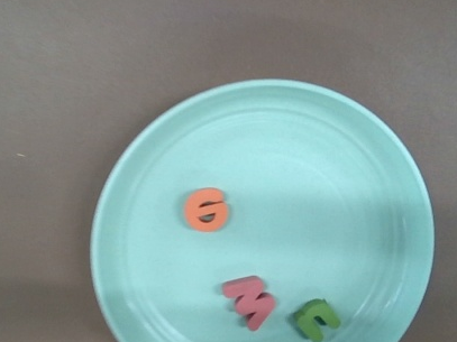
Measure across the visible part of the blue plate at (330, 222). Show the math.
Physical span ≈ 19.7 cm
Opposite edges: (108, 323), (414, 166)
Span in pixels = √((414 - 108)² + (323 - 166)²) = 344 px
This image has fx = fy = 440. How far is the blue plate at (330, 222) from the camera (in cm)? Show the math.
Distance = focal length · physical span / span in pixels = 440 · 19.7 / 344 = 25.2 cm
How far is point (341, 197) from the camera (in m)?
0.27
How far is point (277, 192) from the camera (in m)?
0.26
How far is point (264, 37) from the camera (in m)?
0.25
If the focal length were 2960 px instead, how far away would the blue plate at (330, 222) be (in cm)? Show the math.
Distance = focal length · physical span / span in pixels = 2960 · 19.7 / 344 = 169.5 cm
